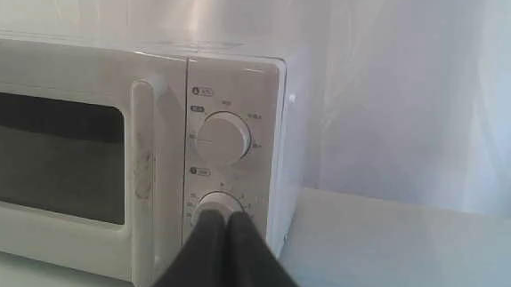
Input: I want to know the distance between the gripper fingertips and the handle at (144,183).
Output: 27.1 centimetres
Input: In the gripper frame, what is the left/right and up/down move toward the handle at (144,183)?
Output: 6.6 centimetres to the left / 10.6 centimetres down
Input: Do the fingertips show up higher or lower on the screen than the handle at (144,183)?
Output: lower
